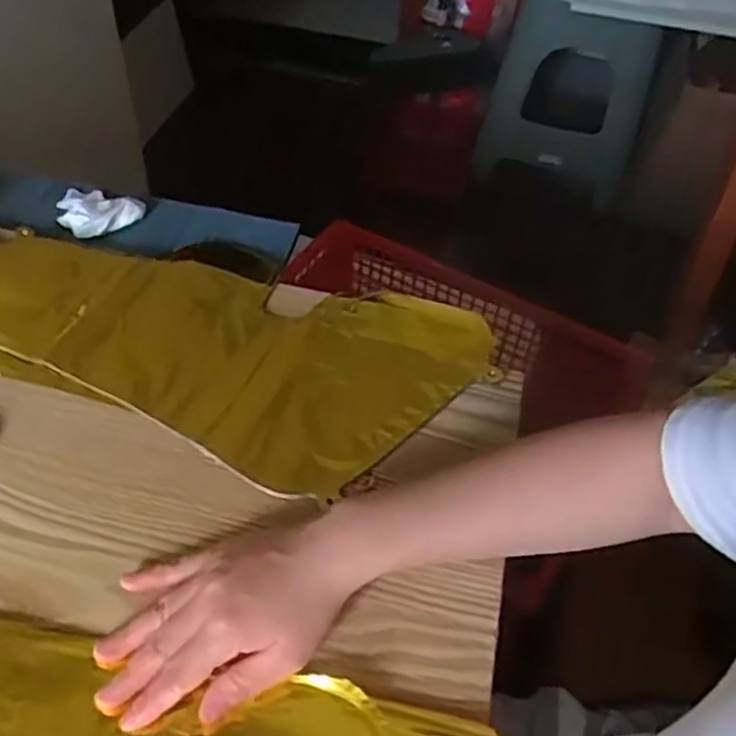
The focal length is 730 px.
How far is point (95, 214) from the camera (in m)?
0.66
